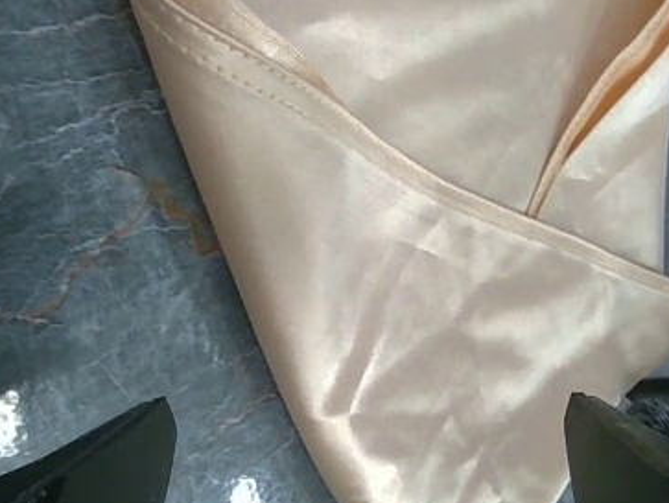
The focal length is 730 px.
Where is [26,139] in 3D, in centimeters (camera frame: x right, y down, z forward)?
(-5.9, -2.1, 14.5)

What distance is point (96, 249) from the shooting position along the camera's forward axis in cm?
15.9

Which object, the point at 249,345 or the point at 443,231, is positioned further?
the point at 443,231

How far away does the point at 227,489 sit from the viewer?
0.202m

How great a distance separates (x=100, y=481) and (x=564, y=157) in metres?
0.228

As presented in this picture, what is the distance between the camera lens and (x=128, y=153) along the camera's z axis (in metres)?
0.160

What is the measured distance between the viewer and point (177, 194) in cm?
17.0

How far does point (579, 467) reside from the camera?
13.3cm

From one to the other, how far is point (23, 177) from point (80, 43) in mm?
29

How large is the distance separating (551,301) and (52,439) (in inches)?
8.43

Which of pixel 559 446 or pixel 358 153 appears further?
pixel 559 446

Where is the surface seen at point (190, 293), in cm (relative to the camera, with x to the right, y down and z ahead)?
(-3.5, 1.1, 17.9)

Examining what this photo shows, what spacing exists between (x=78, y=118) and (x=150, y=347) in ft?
0.180

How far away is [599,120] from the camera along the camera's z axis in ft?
0.935

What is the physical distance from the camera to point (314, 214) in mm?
179

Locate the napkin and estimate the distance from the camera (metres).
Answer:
(459,233), 0.249 metres

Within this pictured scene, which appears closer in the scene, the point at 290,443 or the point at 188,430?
the point at 188,430

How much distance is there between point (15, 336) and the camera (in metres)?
0.151
